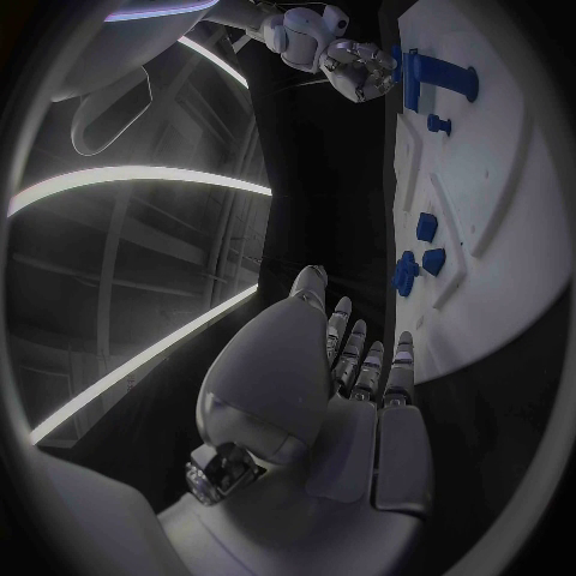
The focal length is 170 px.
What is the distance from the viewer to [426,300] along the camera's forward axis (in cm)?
14.7

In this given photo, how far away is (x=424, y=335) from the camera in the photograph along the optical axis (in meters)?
0.143

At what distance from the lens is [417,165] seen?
0.552 ft

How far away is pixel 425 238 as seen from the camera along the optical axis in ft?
0.429

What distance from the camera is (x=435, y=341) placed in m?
0.117
